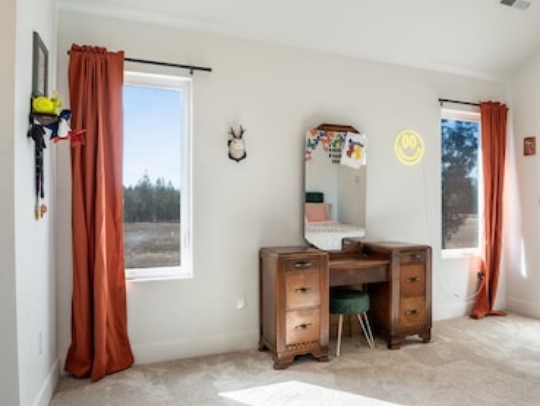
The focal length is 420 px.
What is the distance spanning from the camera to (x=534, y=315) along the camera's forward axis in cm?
364

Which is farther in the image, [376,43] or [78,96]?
[376,43]

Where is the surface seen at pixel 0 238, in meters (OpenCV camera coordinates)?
(-1.11, 0.15, 2.00)

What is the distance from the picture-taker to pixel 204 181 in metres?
3.17

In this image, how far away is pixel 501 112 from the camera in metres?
3.82

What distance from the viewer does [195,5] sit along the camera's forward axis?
3.03m

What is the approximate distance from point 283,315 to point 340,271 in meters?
0.53

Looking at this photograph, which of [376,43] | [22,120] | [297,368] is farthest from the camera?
[376,43]

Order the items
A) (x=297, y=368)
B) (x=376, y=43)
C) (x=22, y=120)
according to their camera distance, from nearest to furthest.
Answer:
(x=22, y=120) → (x=297, y=368) → (x=376, y=43)

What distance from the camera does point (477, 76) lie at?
387cm

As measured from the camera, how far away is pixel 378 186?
11.7 ft

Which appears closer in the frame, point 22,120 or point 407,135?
point 22,120

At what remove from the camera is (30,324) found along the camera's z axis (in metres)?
2.23

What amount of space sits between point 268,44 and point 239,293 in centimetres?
193

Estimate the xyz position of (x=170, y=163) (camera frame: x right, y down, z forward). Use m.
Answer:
(-0.69, -0.29, 3.21)

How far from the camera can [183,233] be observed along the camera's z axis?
126 inches

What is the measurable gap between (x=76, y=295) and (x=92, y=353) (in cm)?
39

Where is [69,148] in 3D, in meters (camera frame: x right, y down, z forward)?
(-1.22, -0.34, 2.91)

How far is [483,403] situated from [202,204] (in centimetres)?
224

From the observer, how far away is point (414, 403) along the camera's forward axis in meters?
2.22

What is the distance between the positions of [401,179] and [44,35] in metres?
2.74

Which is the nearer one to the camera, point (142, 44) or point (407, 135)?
point (142, 44)

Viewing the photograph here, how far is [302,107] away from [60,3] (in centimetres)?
170
